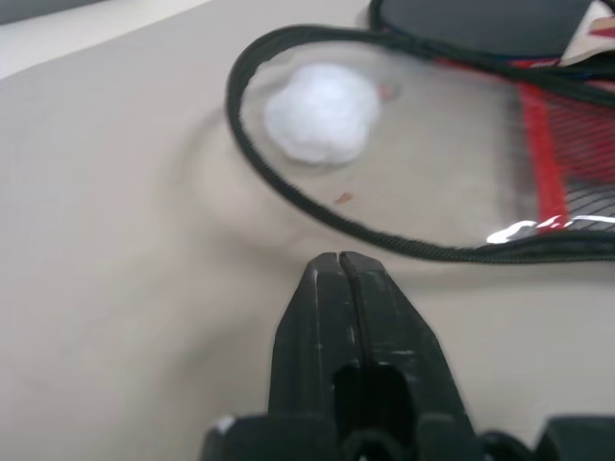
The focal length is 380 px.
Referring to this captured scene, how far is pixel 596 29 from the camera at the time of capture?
25.2 cm

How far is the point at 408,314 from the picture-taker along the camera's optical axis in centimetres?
6.8

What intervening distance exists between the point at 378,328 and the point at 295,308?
0.02 m

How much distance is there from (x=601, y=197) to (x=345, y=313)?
16.0 centimetres

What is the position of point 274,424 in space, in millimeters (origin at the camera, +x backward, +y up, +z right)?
(-51, -26, -5)

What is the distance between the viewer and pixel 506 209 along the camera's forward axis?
0.17 meters

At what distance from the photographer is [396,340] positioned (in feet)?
0.21

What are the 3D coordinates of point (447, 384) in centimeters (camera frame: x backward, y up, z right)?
(-6.0, -2.4, 2.2)

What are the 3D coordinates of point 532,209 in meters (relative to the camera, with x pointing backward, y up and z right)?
(-0.168, 0.011, 0.100)

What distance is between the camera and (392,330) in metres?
0.06

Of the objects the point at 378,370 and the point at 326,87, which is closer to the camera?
the point at 378,370

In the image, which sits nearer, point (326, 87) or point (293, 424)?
point (293, 424)

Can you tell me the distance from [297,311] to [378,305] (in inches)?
0.59

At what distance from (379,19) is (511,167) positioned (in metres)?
0.18

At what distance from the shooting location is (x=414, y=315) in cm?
6.9

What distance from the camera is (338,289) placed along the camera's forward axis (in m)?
0.07

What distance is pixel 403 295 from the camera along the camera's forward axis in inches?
2.87

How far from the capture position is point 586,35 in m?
0.25
